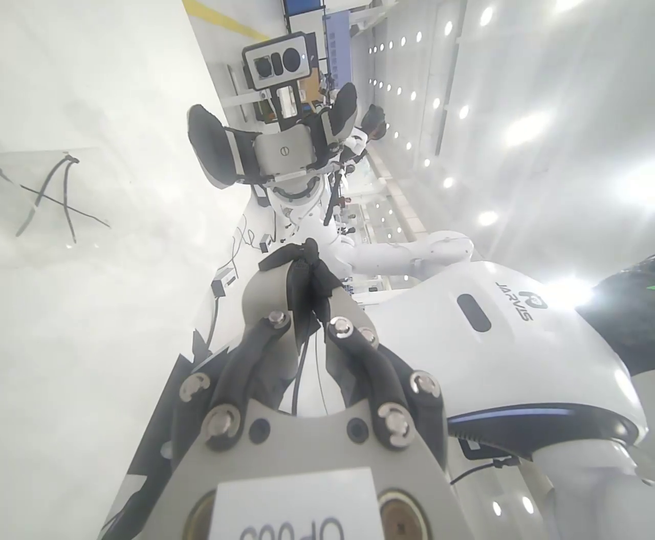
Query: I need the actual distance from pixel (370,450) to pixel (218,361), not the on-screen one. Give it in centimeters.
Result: 5.7 cm.
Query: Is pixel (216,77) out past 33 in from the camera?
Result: Yes.
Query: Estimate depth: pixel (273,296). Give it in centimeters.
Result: 10.4 cm.
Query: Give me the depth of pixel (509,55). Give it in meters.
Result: 3.538 m.
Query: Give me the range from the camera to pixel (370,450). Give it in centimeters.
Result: 5.4 cm.
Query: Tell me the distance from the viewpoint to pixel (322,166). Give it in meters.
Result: 0.230 m.
